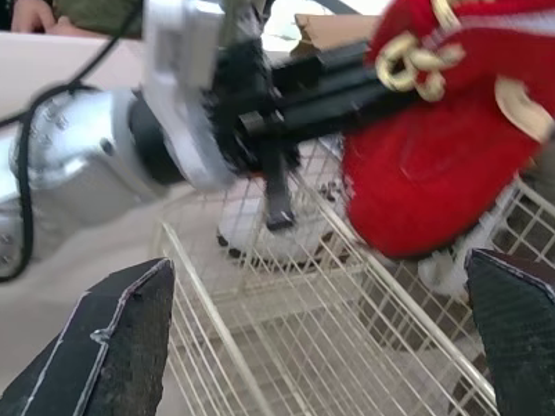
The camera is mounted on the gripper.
The distance from the camera to pixel [487, 40] is 16.9 cm.
The depth at pixel [164, 25] is 18.9 cm.
Along the camera's viewing axis, pixel [188, 395] is 31.9 cm out.
In terms of distance to the camera, between pixel [379, 97] and pixel [414, 65] the larger belongs to pixel [379, 97].
